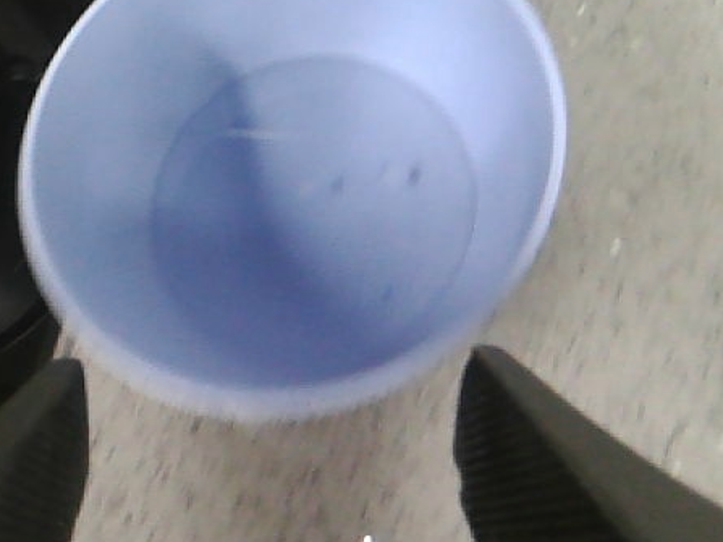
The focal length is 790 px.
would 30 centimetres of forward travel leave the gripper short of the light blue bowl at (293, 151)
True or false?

false

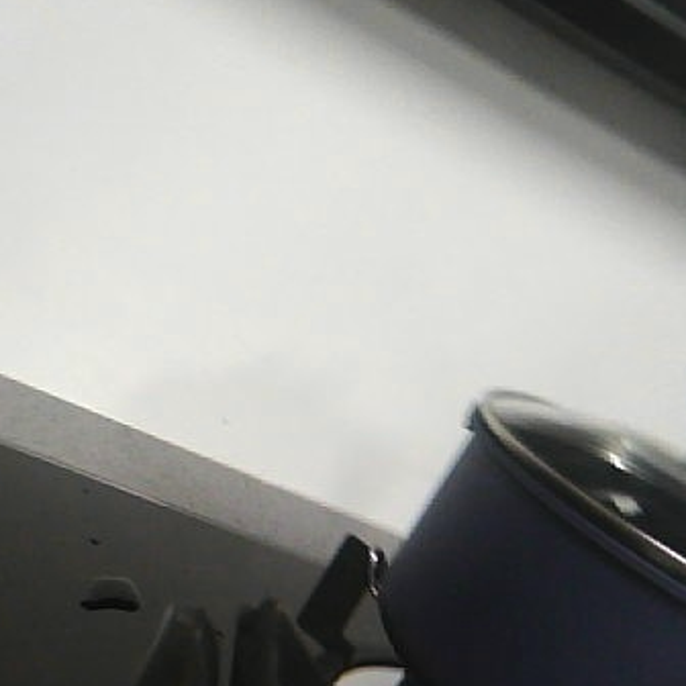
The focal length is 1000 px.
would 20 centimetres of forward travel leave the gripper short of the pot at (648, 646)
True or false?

false

